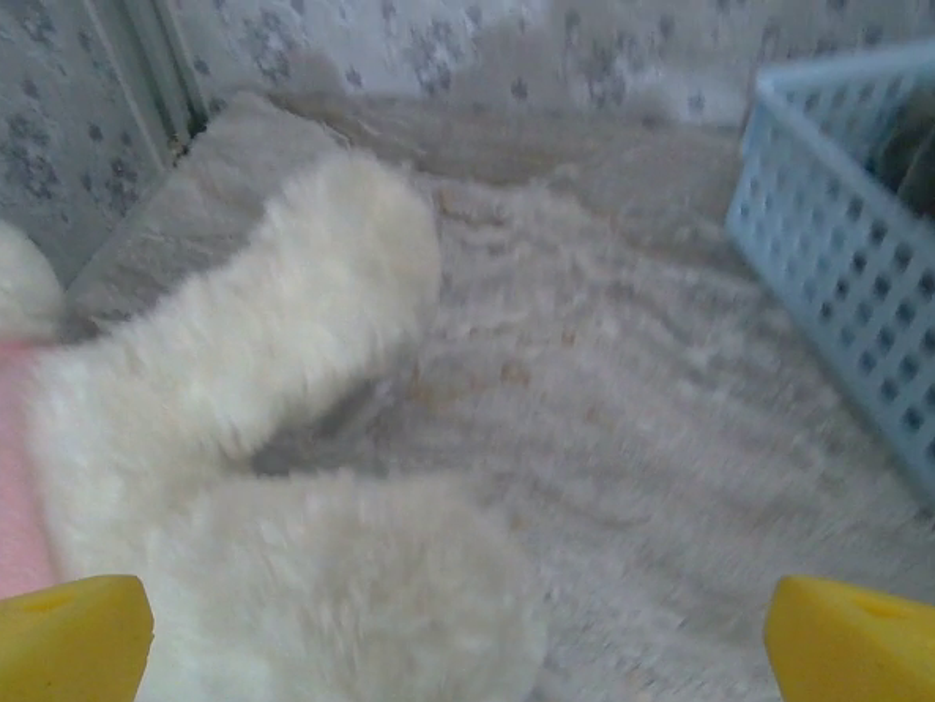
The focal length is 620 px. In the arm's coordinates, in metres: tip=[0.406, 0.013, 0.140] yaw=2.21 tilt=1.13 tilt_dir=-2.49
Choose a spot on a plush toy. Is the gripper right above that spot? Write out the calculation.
Plush toy: pixel (298, 519)
Where the gripper would land: (461, 670)
Offset right in the image ≈ -0.038 m
Offset up in the image ≈ 0.034 m
Image right, in the arm's axes = (cos(yaw), sin(yaw)) = (cos(2.21), sin(2.21)) = (-0.597, 0.803)
Image up, in the arm's axes = (-sin(yaw), cos(yaw)) = (-0.803, -0.597)
Move = offset right * image right + offset up * image up = -0.038 * (-0.597, 0.803) + 0.034 * (-0.803, -0.597) = (-0.005, -0.051) m
Goal = tip + move = (0.406, 0.013) + (-0.005, -0.051) = (0.401, -0.038) m
Distance to move = sqrt((-0.005)^2 + (-0.051)^2) = 0.051 m
Lined up (within 0.02 m)? 0.051 >= 0.02, so no
